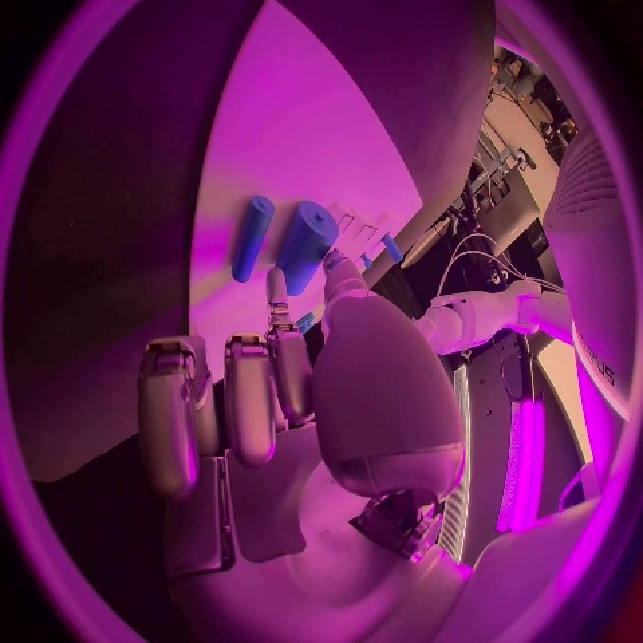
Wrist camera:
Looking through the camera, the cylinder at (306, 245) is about 12.2 centimetres away.
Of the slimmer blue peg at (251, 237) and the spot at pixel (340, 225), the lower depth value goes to the slimmer blue peg at (251, 237).
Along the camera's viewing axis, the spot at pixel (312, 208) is 12.0 centimetres out.
